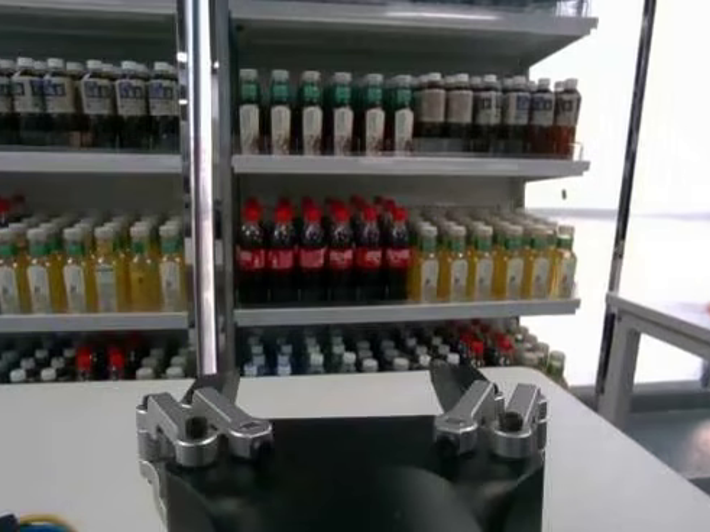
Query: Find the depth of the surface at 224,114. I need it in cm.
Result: 102.5 cm
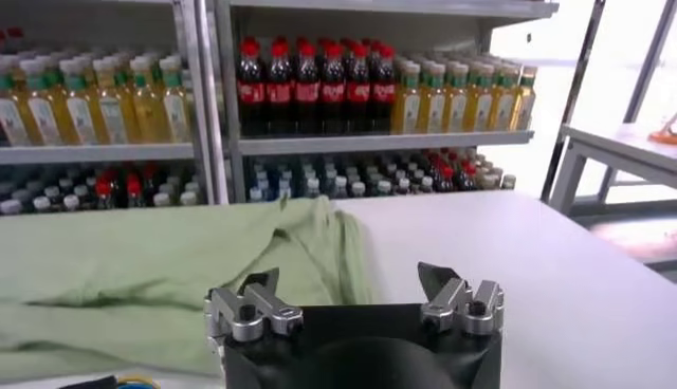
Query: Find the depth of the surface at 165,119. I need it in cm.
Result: 88.4 cm
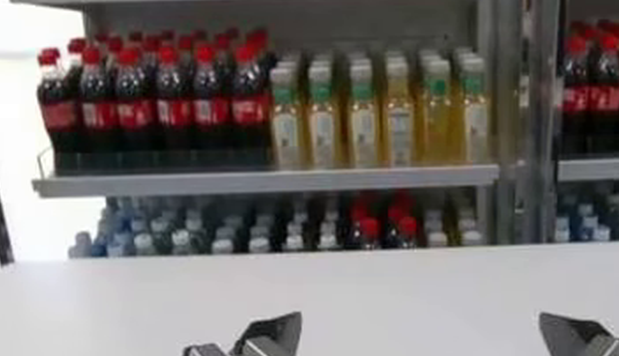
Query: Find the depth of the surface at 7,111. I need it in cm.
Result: 181.2 cm
